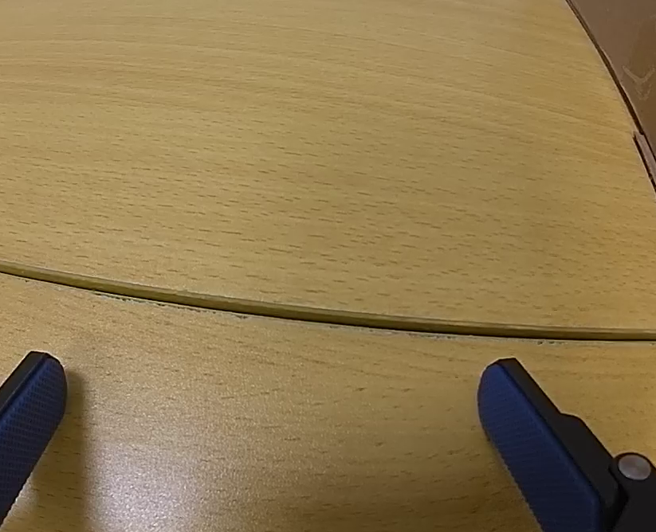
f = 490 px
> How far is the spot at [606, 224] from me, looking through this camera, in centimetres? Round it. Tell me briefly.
The spot at [606, 224] lies at roughly 15 cm from the camera.
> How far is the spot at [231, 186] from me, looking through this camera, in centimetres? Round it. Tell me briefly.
The spot at [231, 186] lies at roughly 14 cm from the camera.
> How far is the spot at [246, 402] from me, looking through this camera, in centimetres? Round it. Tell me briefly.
The spot at [246, 402] lies at roughly 11 cm from the camera.
